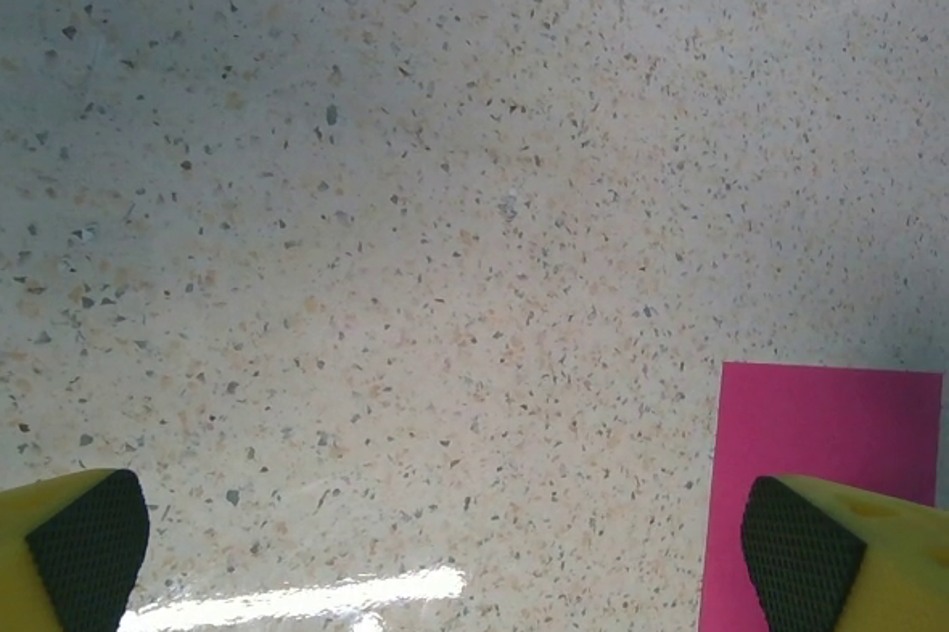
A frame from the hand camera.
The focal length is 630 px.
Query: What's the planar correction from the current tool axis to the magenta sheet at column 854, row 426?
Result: 20.4cm right and 13.5cm down
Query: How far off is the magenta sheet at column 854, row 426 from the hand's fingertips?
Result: roughly 30.1cm
